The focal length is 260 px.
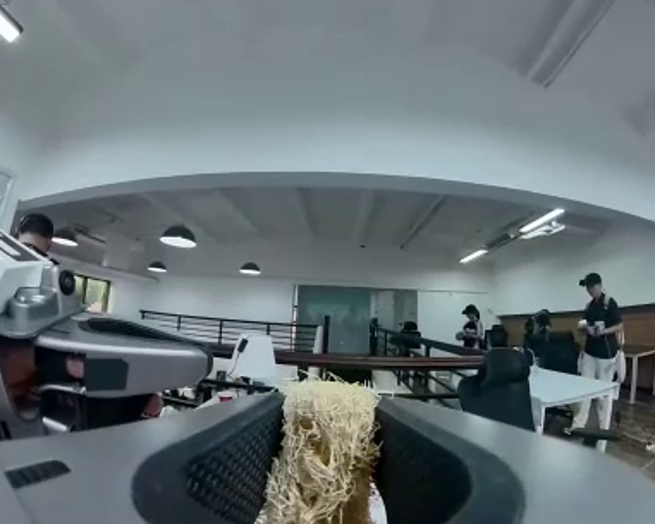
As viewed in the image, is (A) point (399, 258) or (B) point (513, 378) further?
(A) point (399, 258)

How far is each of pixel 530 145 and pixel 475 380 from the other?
1.86 metres

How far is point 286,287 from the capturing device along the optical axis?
6.17 metres

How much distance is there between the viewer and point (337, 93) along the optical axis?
1775 millimetres

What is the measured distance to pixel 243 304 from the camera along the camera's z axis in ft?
20.15

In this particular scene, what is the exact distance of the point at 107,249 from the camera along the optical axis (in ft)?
15.54

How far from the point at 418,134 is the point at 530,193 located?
3.040ft

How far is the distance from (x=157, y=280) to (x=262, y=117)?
20.530 ft

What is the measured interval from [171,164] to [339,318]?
16.991 feet

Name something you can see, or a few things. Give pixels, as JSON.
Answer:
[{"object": "scrubber", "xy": [322, 468]}]

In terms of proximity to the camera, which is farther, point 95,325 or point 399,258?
point 399,258

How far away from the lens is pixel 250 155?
67.08 inches

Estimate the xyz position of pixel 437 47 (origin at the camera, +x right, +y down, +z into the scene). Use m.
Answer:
(0.960, -1.914, 1.836)

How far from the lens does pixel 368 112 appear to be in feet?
5.70

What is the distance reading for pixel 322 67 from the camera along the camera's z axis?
182.1cm

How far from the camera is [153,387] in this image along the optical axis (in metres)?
0.13

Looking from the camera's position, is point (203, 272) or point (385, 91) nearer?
point (385, 91)

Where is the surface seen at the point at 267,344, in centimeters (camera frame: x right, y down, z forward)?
(-27.0, 36.7, 111.1)
